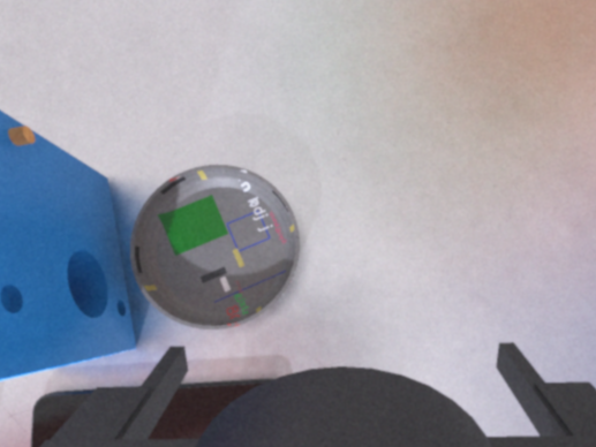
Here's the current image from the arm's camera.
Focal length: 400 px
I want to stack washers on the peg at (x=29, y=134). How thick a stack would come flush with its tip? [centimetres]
0.6

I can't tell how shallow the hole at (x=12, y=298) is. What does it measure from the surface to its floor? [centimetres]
0.5

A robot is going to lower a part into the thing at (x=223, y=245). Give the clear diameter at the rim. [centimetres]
10.3

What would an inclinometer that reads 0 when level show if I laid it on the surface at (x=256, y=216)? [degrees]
0

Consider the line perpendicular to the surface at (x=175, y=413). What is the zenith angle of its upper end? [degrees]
0

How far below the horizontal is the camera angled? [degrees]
78

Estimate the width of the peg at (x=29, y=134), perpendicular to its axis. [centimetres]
0.8

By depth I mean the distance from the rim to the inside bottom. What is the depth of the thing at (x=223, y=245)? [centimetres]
1.5

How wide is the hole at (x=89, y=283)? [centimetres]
3.9

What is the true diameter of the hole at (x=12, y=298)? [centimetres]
1.2

